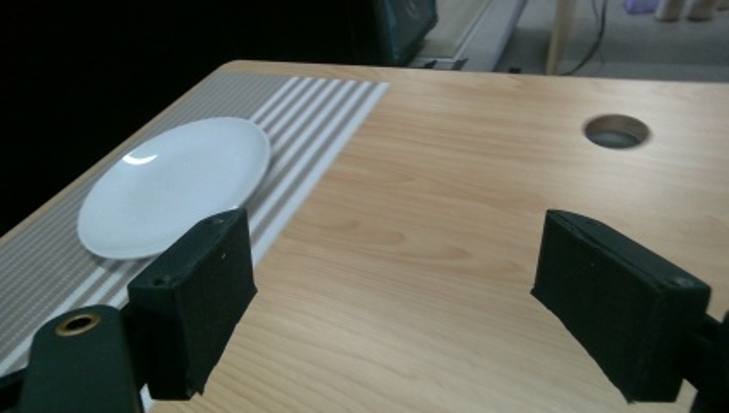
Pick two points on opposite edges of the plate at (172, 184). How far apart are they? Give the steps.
True size ≈ 20.1 cm
Edges: (79, 241), (264, 131)
Apparent size = √((264 − 79)² + (241 − 131)²) = 215 px
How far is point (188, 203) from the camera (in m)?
0.374
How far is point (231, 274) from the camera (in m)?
0.080
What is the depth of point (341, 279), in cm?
27.8
